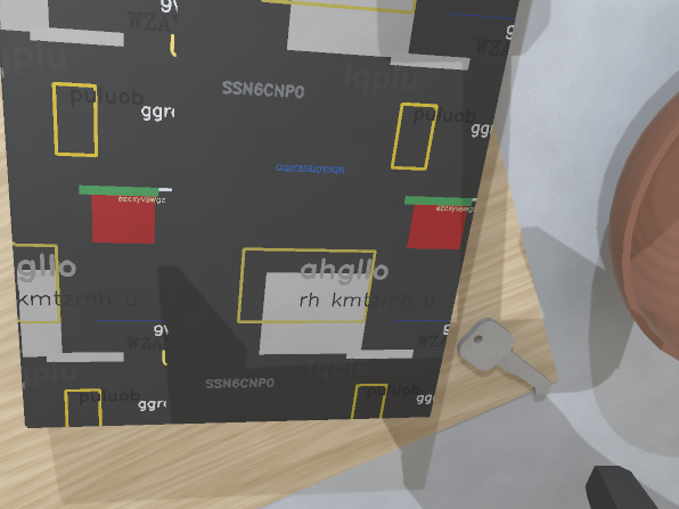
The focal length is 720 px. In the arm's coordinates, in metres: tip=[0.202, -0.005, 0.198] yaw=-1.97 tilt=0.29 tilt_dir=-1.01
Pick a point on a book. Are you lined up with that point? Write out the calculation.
Book: at (242, 202)
Spot straight below the gripper: (215, 219)
Error right in the image ~ 0.008 m
Error up in the image ~ 0.006 m
Image right, in the arm's axes = (cos(yaw), sin(yaw)) = (cos(-1.97), sin(-1.97)) = (-0.389, -0.921)
Image up, in the arm's axes = (-sin(yaw), cos(yaw)) = (0.921, -0.389)
Move = error right * image right + error up * image up = 0.008 * (-0.389, -0.921) + 0.006 * (0.921, -0.389) = (0.002, -0.010) m
Target = tip + move = (0.202, -0.005) + (0.002, -0.010) = (0.204, -0.015) m
Distance to move = sqrt(0.002**2 + (-0.010)**2) = 0.010 m
Lined up (within 0.02 m)? 0.010 < 0.02, so yes
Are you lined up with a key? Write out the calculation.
Key: at (498, 353)
Spot straight below the gripper: (215, 219)
Error right in the image ~ 0.123 m
Error up in the image ~ -0.081 m
Image right, in the arm's axes = (cos(yaw), sin(yaw)) = (cos(-1.97), sin(-1.97)) = (-0.389, -0.921)
Image up, in the arm's axes = (-sin(yaw), cos(yaw)) = (0.921, -0.389)
Move = error right * image right + error up * image up = 0.123 * (-0.389, -0.921) + (-0.081) * (0.921, -0.389) = (-0.122, -0.082) m
Target = tip + move = (0.202, -0.005) + (-0.122, -0.082) = (0.080, -0.087) m
Distance to move = sqrt((-0.122)**2 + (-0.082)**2) = 0.147 m
Lined up (within 0.02 m)? 0.147 >= 0.02, so no
